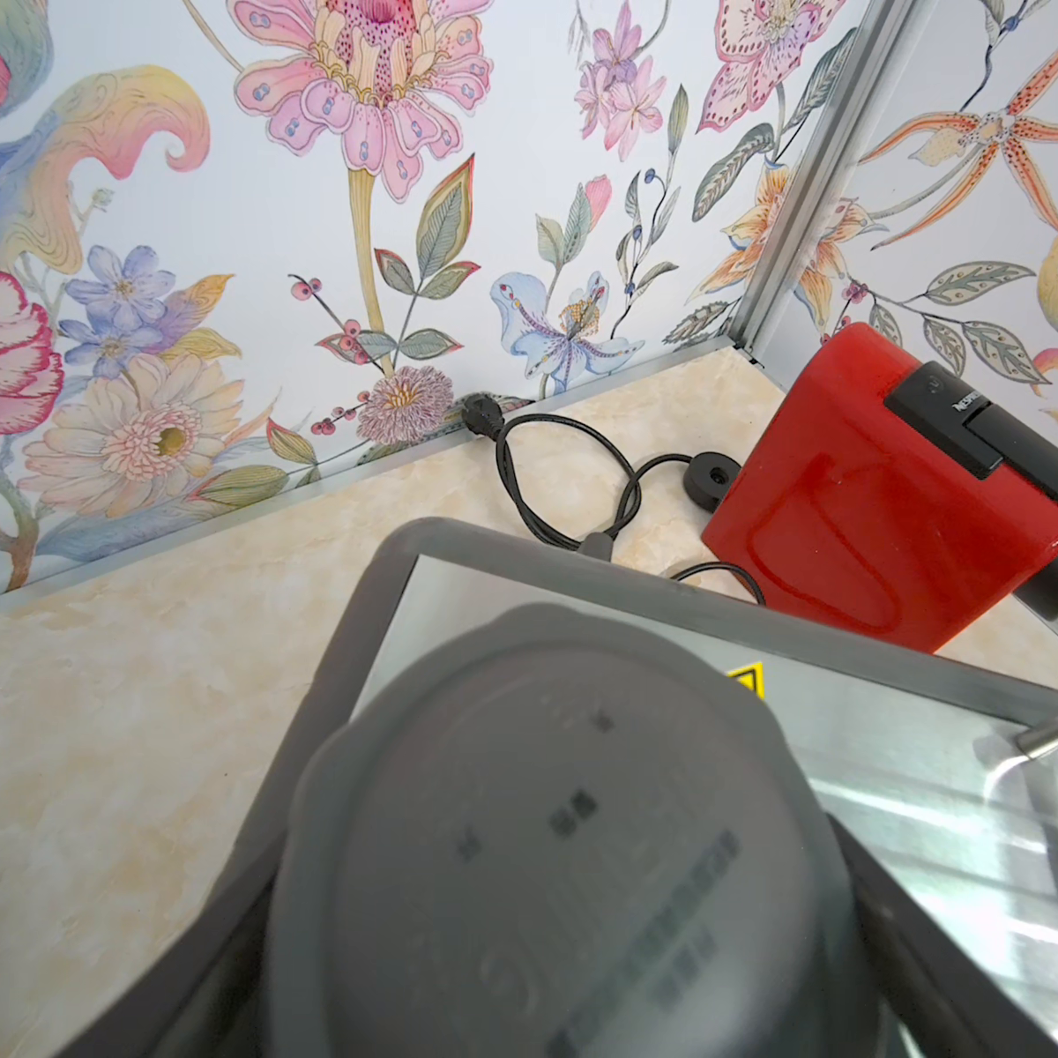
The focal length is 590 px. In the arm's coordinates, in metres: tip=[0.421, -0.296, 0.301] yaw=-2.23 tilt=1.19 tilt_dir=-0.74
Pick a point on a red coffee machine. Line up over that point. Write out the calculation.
Red coffee machine: at (872, 513)
Spot straight below the gripper: (567, 851)
Offset right in the picture ≈ 0.241 m
Offset up in the picture ≈ 0.239 m
Picture right, in the arm's axes = (cos(yaw), sin(yaw)) = (cos(-2.23), sin(-2.23)) = (-0.612, -0.790)
Picture up, in the arm's axes = (-sin(yaw), cos(yaw)) = (0.790, -0.612)
Move = offset right × picture right + offset up × picture up = 0.241 × (-0.612, -0.790) + 0.239 × (0.790, -0.612) = (0.041, -0.337) m
New position = tip + move = (0.421, -0.296) + (0.041, -0.337) = (0.462, -0.633) m
Length of the move = √(0.041² + (-0.337)²) = 0.339 m
Lined up already (within 0.02 m)? 0.339 ≥ 0.02, so no
